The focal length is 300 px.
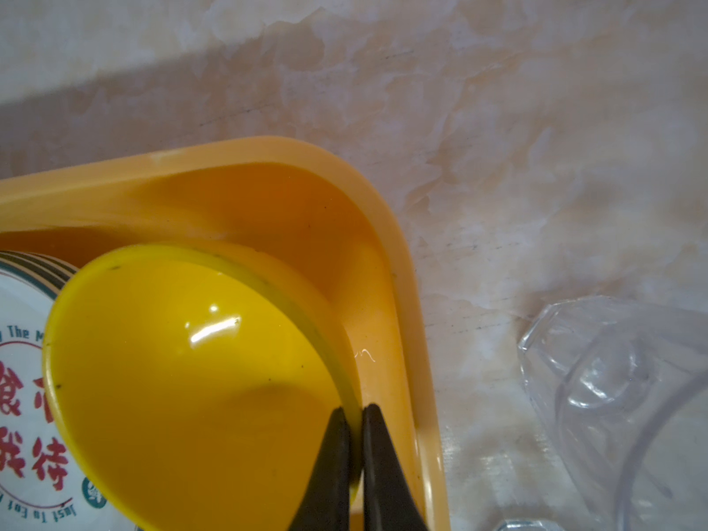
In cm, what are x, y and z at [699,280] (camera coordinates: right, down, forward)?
(16.9, 0.7, 14.4)

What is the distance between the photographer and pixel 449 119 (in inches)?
6.04

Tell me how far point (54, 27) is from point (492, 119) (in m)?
0.273

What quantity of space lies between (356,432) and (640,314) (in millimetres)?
160

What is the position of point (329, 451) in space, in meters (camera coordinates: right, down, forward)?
(-0.006, 0.042, 0.074)

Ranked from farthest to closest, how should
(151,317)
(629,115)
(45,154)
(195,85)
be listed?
(45,154) → (195,85) → (629,115) → (151,317)

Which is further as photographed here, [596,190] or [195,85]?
[195,85]

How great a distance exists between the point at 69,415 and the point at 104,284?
0.049m

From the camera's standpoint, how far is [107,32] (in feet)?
0.585

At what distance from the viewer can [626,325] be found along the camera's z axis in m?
0.151

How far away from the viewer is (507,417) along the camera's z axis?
0.545 ft

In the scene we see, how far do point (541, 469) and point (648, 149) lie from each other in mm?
164

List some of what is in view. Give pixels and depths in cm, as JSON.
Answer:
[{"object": "yellow bowl", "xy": [182, 390], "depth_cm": 13.1}]

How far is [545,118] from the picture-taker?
14.6 centimetres

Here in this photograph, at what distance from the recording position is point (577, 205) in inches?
5.86

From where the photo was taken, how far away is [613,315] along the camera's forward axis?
152 millimetres

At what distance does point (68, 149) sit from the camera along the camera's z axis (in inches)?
7.51

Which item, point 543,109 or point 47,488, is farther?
point 47,488
